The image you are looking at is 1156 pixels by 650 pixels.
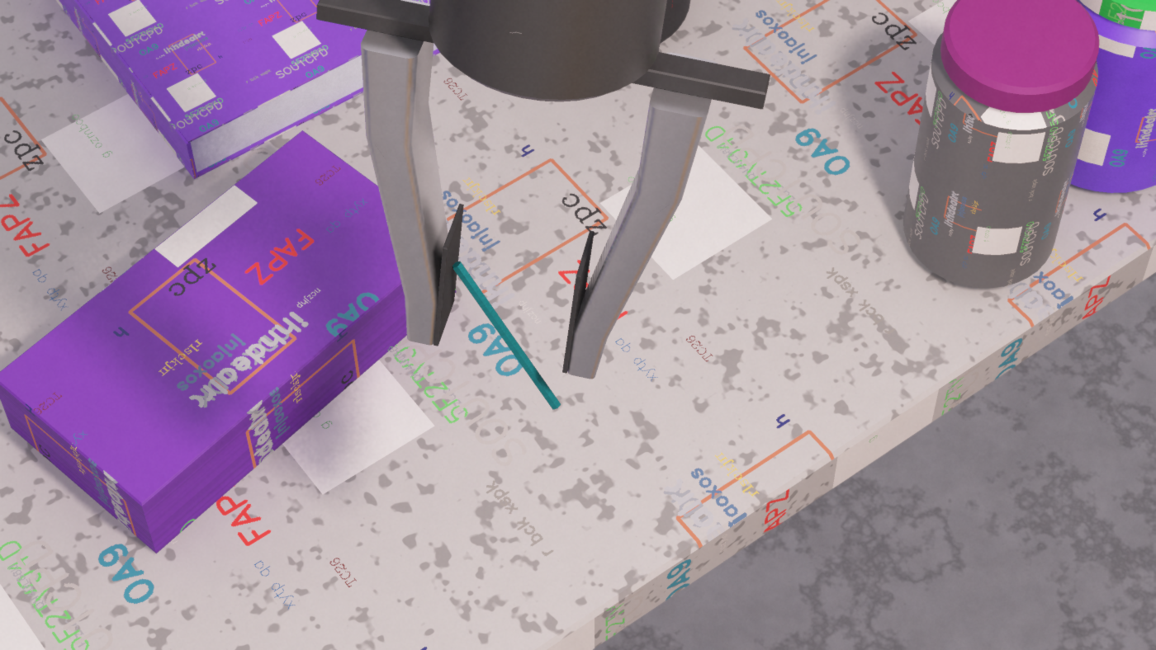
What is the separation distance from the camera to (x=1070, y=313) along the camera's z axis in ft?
3.38

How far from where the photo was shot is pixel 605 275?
713mm

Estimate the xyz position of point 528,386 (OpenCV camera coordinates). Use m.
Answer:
(-0.021, 0.026, 0.994)

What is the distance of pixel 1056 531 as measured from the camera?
1923 millimetres

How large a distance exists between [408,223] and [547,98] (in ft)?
0.27

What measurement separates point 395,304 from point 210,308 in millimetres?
76

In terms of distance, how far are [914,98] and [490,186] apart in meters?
0.20

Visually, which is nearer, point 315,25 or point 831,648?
point 315,25

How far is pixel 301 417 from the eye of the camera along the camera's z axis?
977 millimetres

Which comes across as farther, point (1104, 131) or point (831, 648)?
point (831, 648)

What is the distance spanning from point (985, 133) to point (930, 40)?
17.9cm

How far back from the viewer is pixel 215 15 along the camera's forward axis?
42.55 inches

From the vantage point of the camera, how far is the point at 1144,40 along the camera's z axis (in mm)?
966

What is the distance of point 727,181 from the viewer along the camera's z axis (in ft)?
3.47

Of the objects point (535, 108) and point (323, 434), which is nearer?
point (323, 434)

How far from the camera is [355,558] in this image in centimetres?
94.7

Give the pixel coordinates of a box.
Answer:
[215, 343]

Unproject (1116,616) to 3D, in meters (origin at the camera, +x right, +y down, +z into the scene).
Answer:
(0.428, 0.232, 1.879)
